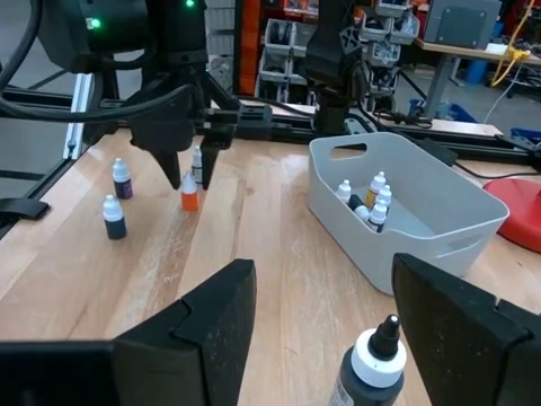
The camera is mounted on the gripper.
> distance from camera to the spot at pixel (73, 328)? Tell me briefly.
296 mm, roughly.
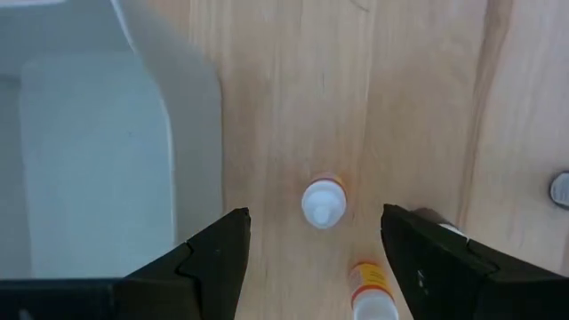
> distance from camera to the spot at pixel (335, 262)? Tell me briefly.
144 mm, roughly.
